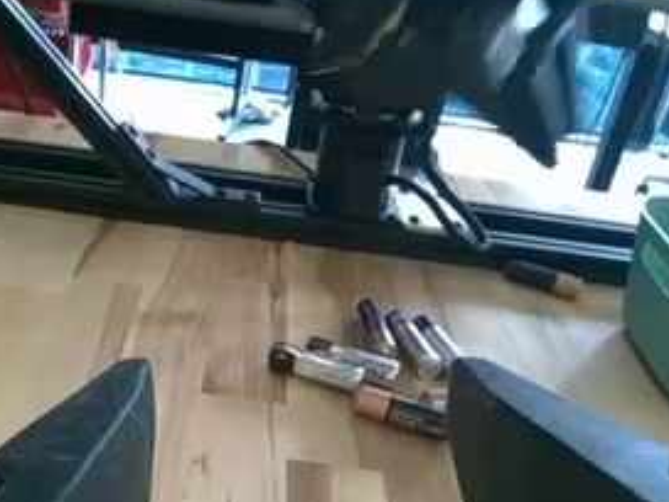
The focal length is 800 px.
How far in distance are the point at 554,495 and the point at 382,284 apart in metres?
0.45

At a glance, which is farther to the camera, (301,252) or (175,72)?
(175,72)

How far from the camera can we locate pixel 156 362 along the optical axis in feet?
1.33

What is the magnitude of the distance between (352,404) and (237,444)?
2.75 inches

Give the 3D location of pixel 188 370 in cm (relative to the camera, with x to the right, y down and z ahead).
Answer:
(-7.6, 6.1, 40.4)

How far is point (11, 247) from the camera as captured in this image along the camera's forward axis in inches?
18.92

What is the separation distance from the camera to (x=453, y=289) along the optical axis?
1.770ft

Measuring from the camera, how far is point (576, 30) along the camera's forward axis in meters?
0.36

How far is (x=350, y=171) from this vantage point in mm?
549

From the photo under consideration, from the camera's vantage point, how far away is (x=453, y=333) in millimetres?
487

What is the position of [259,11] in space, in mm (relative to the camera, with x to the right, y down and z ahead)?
(-91, -283, 939)

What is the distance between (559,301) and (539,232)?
93 millimetres

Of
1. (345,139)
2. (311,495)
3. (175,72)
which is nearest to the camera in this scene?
(311,495)

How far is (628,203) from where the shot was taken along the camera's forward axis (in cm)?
74.3

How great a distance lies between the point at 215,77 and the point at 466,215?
8.808ft

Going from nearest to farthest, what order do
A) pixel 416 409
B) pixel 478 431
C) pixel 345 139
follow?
pixel 478 431 → pixel 416 409 → pixel 345 139

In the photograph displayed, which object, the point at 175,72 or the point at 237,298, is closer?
the point at 237,298

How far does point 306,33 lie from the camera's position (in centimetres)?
91.7

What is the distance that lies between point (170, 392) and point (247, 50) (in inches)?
24.78

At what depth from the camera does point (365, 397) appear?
1.309ft

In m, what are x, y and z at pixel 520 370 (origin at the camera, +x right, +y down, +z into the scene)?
(0.102, 0.067, 0.465)

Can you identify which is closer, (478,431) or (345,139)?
(478,431)

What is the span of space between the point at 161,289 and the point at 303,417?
133 millimetres
